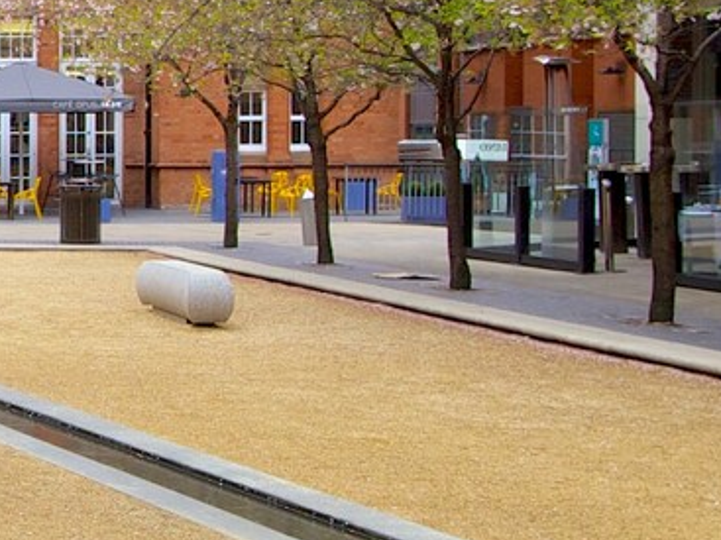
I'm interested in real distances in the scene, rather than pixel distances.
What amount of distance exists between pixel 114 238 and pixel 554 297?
1465 centimetres

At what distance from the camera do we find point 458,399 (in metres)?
14.6

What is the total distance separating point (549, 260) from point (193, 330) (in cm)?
997

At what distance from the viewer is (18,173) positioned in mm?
50598

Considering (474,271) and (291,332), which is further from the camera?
(474,271)

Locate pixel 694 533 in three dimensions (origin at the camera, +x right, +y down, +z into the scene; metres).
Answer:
(1.55, 1.22, 9.64)

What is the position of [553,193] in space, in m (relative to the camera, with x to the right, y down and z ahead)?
(2.63, -1.05, 28.27)

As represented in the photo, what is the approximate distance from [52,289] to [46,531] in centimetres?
1543

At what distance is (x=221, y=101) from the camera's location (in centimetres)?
4975

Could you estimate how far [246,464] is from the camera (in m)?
11.4

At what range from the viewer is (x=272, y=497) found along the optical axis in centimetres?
1032

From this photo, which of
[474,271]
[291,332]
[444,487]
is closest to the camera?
[444,487]

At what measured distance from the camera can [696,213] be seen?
25385 mm

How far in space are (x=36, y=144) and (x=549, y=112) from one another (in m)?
17.3

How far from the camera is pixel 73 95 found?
4102 cm

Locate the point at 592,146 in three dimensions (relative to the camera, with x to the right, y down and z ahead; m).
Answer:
(4.22, -2.26, 37.61)

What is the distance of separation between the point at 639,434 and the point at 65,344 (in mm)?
6675

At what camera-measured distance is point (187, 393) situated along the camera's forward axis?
48.0 ft

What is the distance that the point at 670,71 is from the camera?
20.1 meters

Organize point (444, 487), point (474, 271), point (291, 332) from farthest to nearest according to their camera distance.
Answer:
point (474, 271) > point (291, 332) > point (444, 487)

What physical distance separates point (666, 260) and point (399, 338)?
2.82 meters
